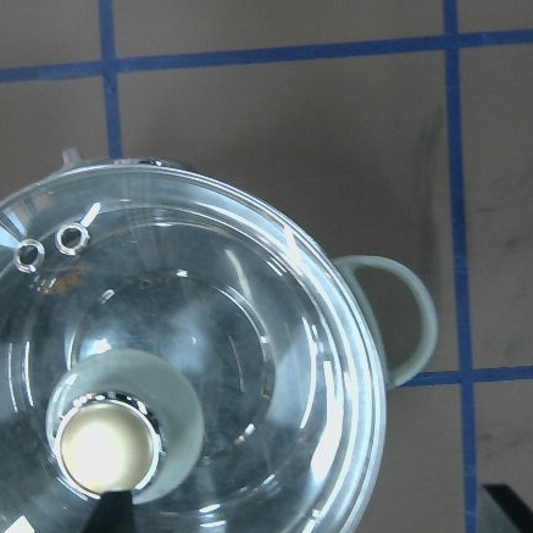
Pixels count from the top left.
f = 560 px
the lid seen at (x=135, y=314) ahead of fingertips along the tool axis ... 18.7 cm
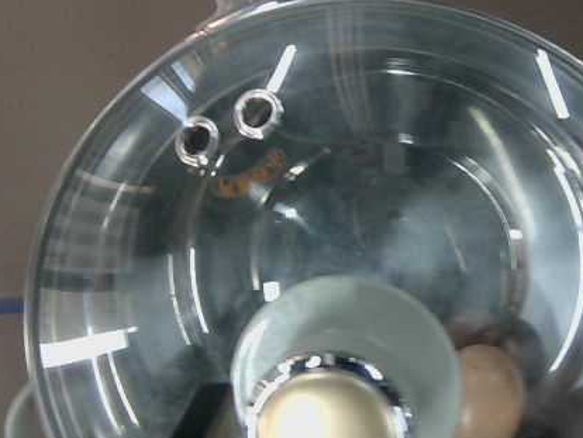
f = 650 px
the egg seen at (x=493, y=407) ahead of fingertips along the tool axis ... 10.3 cm
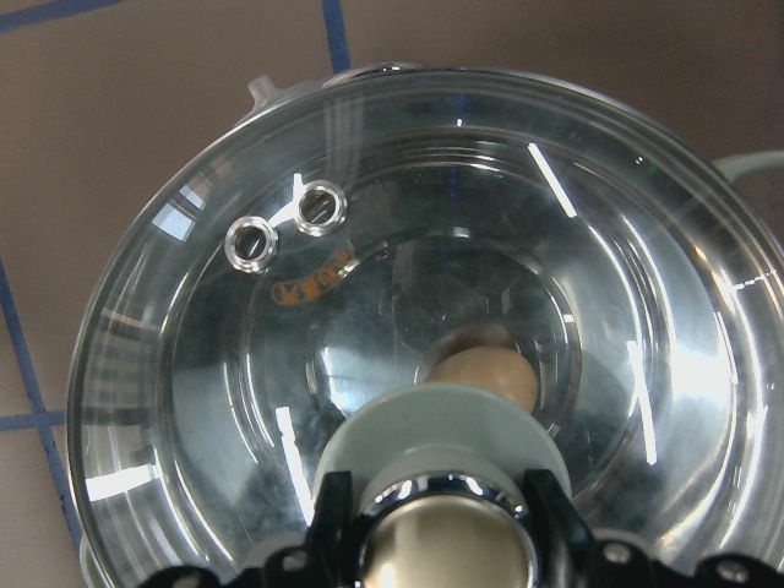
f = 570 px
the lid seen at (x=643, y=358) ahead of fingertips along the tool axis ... 7.2 cm
